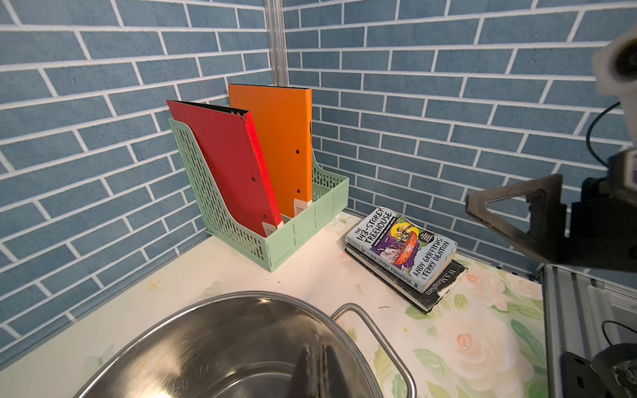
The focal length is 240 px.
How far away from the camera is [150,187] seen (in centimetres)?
50.6

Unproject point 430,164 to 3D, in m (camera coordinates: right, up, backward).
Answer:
(0.266, 0.073, -0.569)

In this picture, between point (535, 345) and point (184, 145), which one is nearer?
point (535, 345)

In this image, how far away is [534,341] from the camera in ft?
1.259

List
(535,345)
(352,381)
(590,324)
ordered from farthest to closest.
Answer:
(590,324)
(535,345)
(352,381)

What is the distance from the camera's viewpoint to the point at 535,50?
1.341 feet

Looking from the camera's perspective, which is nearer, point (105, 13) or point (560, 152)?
point (105, 13)

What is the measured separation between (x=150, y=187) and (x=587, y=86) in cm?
80.8

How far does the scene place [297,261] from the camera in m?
0.536

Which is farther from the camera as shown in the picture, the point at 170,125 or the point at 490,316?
the point at 170,125

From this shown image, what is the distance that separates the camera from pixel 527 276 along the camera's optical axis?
547 millimetres

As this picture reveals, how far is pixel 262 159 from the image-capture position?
0.410 metres

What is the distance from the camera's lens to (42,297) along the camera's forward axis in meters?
0.405

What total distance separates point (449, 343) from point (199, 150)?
565mm

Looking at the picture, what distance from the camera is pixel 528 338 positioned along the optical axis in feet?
1.273

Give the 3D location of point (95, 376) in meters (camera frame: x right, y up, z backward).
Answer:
(-0.198, -0.147, -0.198)

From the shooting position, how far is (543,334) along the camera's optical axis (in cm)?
39.4

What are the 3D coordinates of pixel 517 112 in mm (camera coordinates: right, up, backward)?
(366, 146, -448)

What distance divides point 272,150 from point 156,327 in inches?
15.78

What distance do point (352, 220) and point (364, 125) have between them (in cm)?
23.7

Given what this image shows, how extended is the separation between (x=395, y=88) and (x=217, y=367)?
23.12 inches

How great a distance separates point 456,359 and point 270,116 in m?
0.546

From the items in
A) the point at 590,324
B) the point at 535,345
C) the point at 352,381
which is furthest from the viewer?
the point at 590,324
